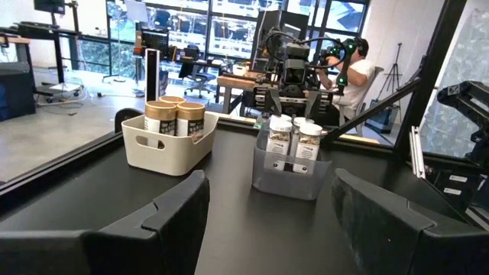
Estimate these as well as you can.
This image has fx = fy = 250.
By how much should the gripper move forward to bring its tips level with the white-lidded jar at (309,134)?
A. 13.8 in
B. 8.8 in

A

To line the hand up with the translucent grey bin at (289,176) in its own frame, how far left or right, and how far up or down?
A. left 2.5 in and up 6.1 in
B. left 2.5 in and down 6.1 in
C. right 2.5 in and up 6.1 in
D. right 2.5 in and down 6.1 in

D

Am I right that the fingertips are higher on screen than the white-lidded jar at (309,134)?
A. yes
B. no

B

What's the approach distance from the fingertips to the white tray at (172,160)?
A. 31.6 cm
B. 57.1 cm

A

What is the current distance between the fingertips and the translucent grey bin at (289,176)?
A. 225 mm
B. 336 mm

B

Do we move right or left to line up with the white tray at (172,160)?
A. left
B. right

A

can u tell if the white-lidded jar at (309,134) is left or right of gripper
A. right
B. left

A

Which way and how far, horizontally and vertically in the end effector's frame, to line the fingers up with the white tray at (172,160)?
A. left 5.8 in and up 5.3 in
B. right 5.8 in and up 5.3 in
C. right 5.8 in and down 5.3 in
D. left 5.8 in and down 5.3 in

D

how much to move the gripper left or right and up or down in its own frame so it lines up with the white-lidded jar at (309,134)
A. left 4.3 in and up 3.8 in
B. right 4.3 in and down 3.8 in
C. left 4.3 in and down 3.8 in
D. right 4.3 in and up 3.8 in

B

